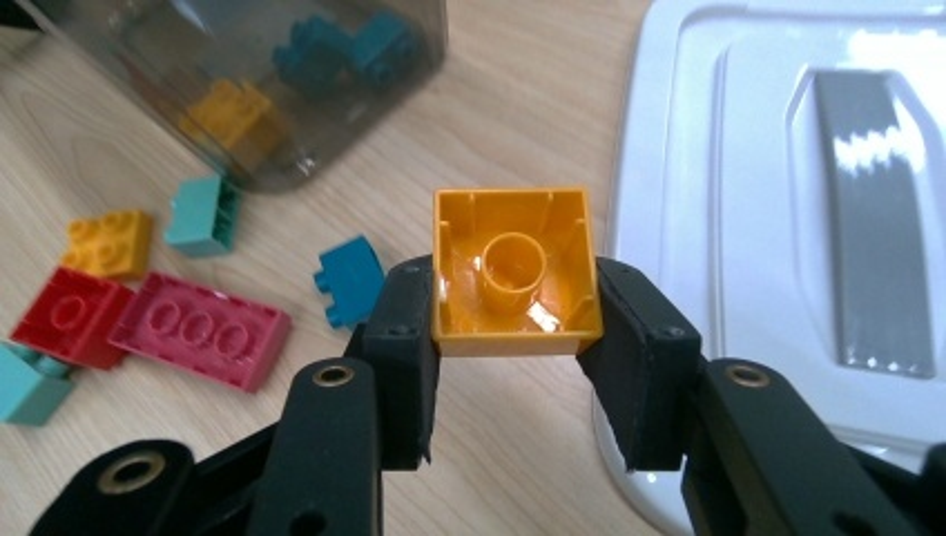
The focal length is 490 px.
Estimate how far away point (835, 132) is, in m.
0.184
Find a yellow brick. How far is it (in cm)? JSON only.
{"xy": [108, 244], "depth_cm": 20.3}
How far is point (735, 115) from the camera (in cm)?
19.6
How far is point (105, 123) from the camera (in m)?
0.255
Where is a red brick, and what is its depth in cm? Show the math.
Position in the image: (61, 320)
Endpoints: (64, 360), (87, 276)
Apparent span = sqrt((87 - 64)**2 + (360 - 276)**2) = 87 px
True span ~ 3.4 cm
Depth = focal length * true span / apparent span = 490 * 3.4 / 87 = 19.1 cm
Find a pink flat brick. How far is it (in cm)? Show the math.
Position in the image: (197, 333)
Endpoints: (187, 369), (214, 291)
Apparent span = sqrt((214 - 187)**2 + (369 - 291)**2) = 83 px
True span ~ 3.1 cm
Depth = focal length * true span / apparent span = 490 * 3.1 / 83 = 18.3 cm
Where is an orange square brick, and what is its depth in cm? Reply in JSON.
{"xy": [514, 269], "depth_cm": 10.7}
